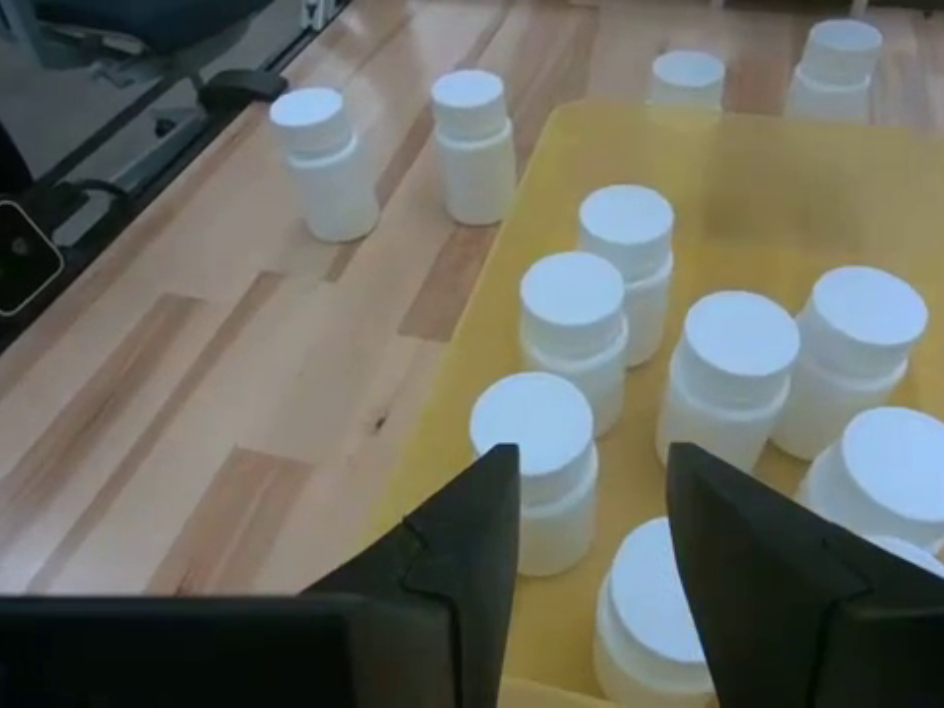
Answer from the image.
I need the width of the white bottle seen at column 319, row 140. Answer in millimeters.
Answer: 35 millimetres
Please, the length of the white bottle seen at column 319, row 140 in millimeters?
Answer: 77 millimetres
